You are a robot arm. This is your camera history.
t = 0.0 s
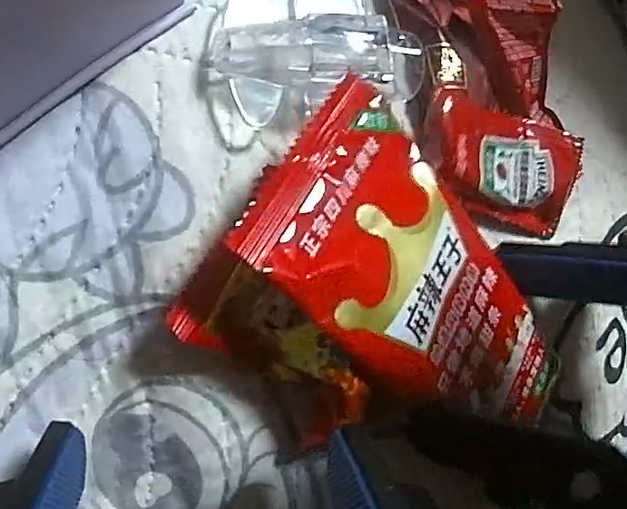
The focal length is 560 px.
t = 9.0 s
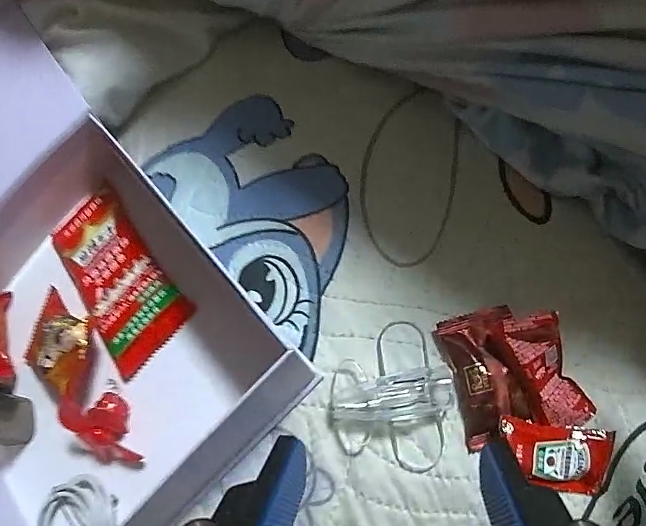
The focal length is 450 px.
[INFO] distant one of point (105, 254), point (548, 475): point (105, 254)
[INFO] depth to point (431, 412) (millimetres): 202
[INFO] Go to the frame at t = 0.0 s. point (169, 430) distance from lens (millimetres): 130
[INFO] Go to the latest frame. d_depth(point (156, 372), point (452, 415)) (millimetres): 35
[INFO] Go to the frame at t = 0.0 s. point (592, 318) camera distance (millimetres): 202
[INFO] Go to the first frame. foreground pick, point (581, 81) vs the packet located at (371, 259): packet located at (371, 259)
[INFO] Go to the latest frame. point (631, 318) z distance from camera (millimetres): 210
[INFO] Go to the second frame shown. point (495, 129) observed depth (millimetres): 255
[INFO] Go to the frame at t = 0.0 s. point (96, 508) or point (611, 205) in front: point (96, 508)
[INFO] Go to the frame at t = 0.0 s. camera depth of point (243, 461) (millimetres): 137
